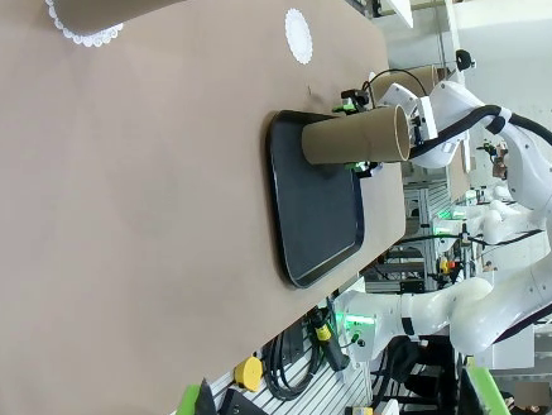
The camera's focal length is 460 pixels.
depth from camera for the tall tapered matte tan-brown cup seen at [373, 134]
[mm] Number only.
671
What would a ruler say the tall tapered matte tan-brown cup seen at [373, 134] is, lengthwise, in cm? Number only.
16.7
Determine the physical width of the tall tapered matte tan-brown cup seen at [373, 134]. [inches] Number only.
2.8
